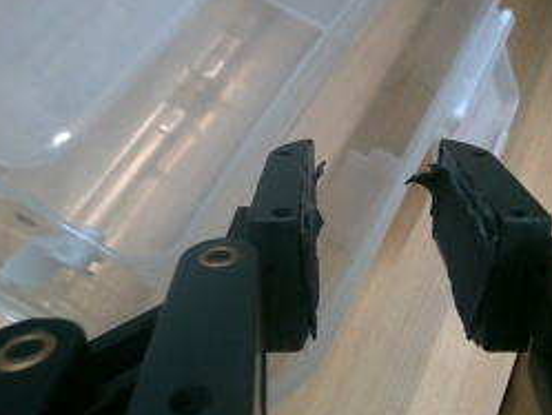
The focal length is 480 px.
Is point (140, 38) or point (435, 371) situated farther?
point (140, 38)

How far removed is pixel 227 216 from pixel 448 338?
0.424 ft

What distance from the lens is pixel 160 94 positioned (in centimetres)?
28.3

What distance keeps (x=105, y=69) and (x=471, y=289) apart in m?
0.260

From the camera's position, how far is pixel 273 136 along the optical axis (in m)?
0.275

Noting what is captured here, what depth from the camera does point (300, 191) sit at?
90 mm

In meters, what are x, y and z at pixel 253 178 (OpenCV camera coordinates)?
(-0.011, -0.016, 0.265)

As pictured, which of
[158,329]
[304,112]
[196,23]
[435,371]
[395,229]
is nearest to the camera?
[158,329]

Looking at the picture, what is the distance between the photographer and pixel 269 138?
274mm

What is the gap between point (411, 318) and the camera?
9.42 inches

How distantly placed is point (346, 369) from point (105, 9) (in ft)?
0.826

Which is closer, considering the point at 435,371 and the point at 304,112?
the point at 435,371

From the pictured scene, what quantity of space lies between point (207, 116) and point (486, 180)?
211 mm

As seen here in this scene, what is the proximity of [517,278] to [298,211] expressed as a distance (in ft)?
0.129

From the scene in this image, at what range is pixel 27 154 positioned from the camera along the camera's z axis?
26.8 cm

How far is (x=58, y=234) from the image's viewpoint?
250 mm

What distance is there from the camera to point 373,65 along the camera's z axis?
0.295 metres

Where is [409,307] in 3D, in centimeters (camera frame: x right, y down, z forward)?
(6.8, 5.1, 24.1)

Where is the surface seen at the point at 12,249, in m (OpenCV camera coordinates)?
(-0.125, 0.020, 0.250)

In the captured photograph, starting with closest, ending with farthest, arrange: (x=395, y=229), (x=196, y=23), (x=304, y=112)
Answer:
(x=395, y=229)
(x=304, y=112)
(x=196, y=23)

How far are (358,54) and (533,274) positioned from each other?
0.246 m

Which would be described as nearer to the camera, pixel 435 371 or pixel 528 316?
pixel 528 316

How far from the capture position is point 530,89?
29.2cm
